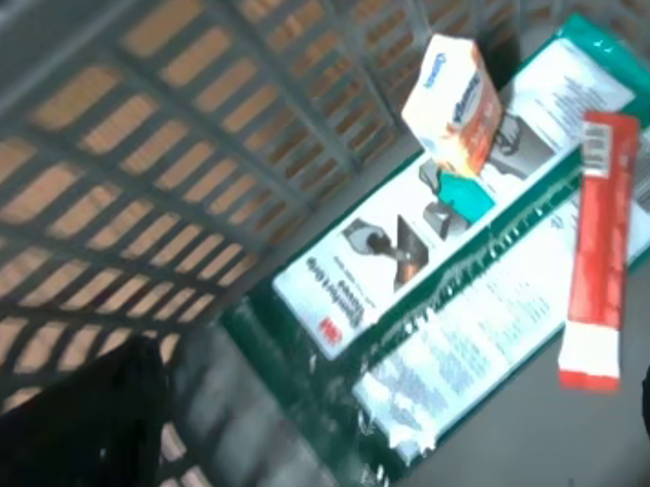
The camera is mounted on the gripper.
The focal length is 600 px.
Input: how much to nudge the hand left or right for the green packet located at (396,321)
Answer in centimetres. Reply in plain English.
Output: Best guess: 0.6 centimeters left.
Input: Please say whether the red stick packet located at (588,357) lies to the right of the robot's hand. Yes or no?
Output: yes
